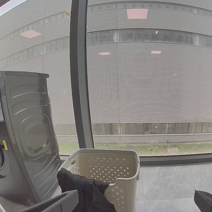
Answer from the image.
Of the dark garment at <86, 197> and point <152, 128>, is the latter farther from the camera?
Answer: Yes.
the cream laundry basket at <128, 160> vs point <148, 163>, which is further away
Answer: Point <148, 163>.
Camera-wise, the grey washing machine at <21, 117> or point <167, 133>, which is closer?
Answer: The grey washing machine at <21, 117>.
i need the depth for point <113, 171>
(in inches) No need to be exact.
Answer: Approximately 28 in.
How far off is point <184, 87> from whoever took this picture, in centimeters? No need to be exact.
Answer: Approximately 94 cm.
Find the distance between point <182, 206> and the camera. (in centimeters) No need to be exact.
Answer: Approximately 52 cm.
